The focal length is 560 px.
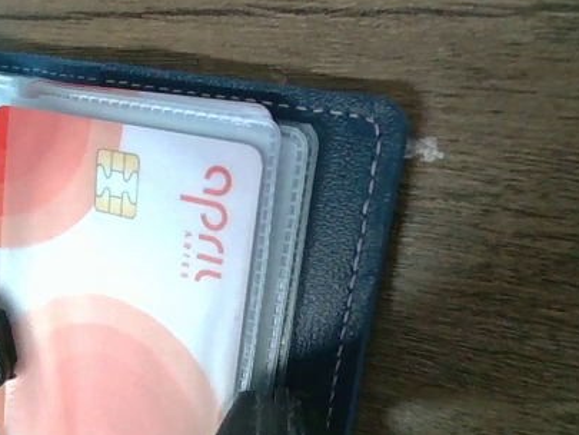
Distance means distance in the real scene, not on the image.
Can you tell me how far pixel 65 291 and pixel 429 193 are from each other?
0.223 ft

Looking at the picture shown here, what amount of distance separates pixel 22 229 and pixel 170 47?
4.5 cm

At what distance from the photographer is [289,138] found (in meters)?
0.085

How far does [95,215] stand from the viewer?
97mm

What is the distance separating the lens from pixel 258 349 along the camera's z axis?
0.091 m

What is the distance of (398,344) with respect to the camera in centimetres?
9.0

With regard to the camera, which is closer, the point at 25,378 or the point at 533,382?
the point at 533,382

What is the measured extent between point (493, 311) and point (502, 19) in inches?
1.62

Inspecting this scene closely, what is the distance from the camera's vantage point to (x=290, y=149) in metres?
0.086

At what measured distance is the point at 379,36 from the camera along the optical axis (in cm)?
8.6

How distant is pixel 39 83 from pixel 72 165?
0.062 feet

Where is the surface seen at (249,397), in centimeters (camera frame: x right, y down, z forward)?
(-0.6, 2.8, 8.7)

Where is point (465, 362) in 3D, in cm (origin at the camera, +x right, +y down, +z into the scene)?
(2.7, 2.2, 8.5)

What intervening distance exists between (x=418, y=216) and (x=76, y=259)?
0.061 m

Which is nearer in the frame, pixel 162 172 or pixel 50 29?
pixel 162 172

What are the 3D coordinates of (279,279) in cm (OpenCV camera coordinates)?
(-0.2, 1.0, 8.9)

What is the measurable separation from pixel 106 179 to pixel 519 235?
67 mm

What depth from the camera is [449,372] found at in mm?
86

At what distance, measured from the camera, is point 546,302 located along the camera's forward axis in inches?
3.12

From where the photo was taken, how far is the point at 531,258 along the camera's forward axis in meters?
0.080

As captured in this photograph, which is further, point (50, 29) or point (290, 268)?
point (50, 29)
